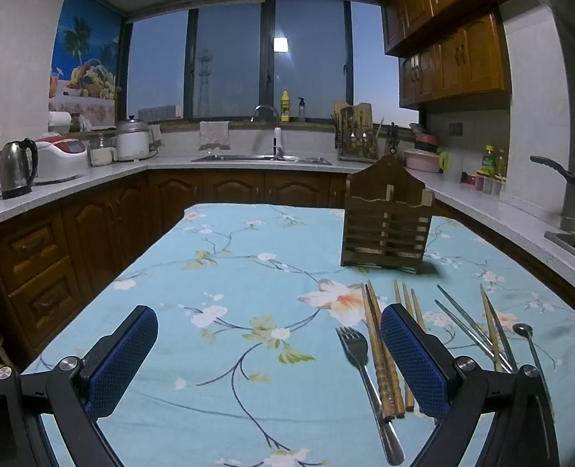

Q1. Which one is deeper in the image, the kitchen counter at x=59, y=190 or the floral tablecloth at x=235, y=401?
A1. kitchen counter

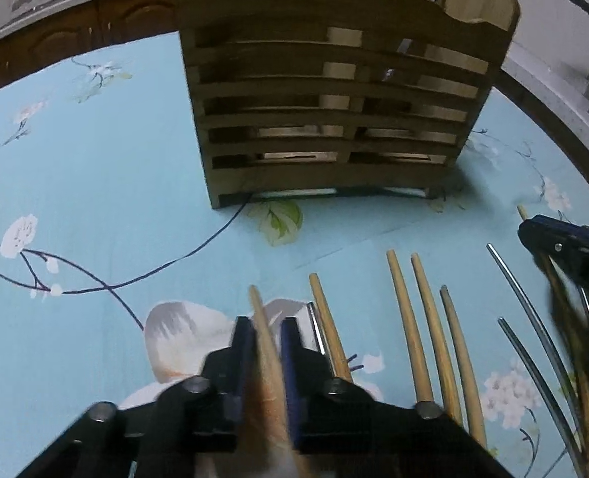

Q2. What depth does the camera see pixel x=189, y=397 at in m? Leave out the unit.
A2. 0.07

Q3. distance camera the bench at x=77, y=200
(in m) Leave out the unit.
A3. 0.16

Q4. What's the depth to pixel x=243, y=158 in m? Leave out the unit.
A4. 0.14

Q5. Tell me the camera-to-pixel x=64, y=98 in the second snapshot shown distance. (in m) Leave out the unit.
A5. 0.23

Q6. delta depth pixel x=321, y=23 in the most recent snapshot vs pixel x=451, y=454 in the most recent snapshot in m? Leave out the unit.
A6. 0.04

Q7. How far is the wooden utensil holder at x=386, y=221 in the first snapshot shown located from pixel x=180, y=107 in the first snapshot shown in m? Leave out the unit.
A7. 2.14

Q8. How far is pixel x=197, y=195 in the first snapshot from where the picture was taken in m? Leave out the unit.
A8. 1.49

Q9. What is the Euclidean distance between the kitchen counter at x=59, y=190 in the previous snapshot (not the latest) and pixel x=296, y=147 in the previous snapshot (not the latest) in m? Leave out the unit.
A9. 1.54

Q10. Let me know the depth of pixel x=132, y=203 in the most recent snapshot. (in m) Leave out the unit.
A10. 0.16

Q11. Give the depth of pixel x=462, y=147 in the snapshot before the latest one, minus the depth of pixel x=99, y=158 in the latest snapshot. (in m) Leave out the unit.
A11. 1.27

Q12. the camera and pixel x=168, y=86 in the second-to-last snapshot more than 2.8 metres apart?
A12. No.

